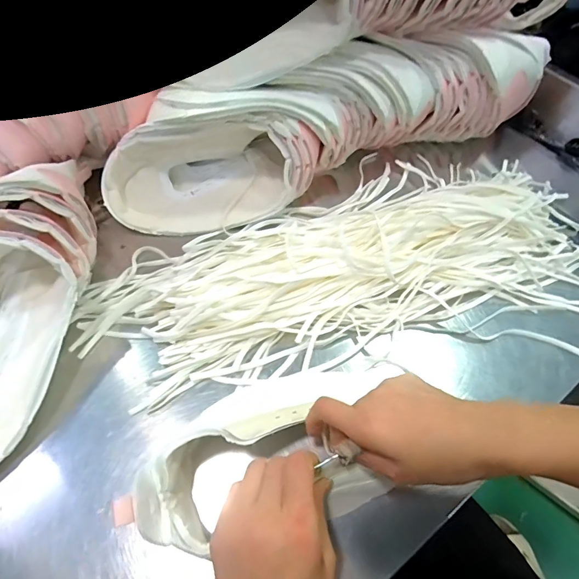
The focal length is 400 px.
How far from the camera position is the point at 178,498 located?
31.9 cm

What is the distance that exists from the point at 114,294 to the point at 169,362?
110mm

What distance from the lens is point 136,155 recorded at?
0.488 metres

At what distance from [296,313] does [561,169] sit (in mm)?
481

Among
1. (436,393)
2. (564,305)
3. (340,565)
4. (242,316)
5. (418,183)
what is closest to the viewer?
(436,393)

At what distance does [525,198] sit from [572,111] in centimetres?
20.0

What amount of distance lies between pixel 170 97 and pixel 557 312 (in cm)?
50.5

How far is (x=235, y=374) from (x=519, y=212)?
389mm

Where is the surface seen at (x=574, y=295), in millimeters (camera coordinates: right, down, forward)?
(334, 7, 465)

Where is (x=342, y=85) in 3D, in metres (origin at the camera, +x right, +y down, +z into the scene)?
(0.063, -0.238, 0.464)

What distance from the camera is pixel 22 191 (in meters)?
0.388

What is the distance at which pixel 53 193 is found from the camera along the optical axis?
0.408 m

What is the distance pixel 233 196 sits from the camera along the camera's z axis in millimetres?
514

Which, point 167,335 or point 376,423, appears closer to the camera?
point 376,423

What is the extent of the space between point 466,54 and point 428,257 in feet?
0.914

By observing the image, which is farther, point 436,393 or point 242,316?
point 242,316

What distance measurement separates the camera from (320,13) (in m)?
0.439

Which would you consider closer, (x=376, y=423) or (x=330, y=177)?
(x=376, y=423)

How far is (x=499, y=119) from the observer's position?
0.552 meters

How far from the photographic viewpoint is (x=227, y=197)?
51.3 cm

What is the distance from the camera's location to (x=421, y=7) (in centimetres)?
45.6

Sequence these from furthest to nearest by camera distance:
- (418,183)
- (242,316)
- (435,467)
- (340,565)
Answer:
(418,183)
(242,316)
(340,565)
(435,467)

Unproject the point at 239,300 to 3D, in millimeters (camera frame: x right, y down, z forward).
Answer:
(-51, 12, 411)
